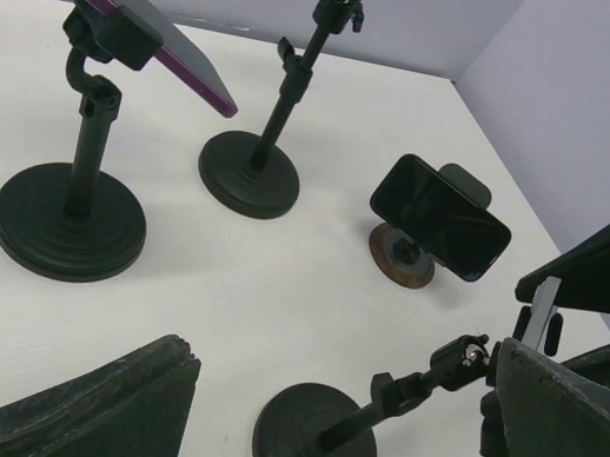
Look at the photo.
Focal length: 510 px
[request] If air were blown at the phone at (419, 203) from the outside inward toward the photo's middle, which way would the phone be pushed, right or left?
[reply] Left
[request] For the longest reach from an image edge to the phone, should the arm enter from the right or left edge?
[reply] Left
